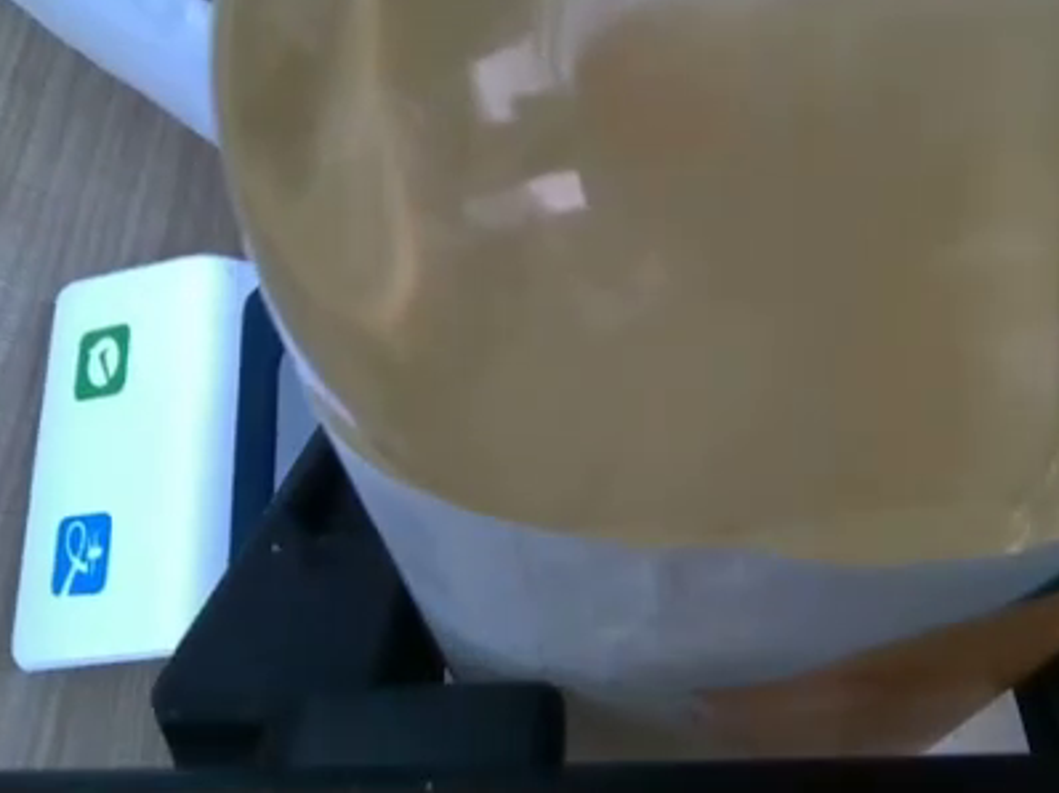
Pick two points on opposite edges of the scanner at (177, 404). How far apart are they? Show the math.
Actual size: about 9.5 cm
Edge pixels: (144, 658), (197, 257)
Apparent size = sqrt((197 - 144)^2 + (658 - 257)^2) = 404 px
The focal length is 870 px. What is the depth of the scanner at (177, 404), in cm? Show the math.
Distance = focal length * actual size / apparent size = 870 * 9.5 / 404 = 20.5 cm
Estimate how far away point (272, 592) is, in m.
0.077
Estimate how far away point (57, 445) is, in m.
0.215
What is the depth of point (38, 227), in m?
0.234
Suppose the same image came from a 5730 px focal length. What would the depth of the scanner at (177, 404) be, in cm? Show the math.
Distance = focal length * actual size / apparent size = 5730 * 9.5 / 404 = 134.7 cm
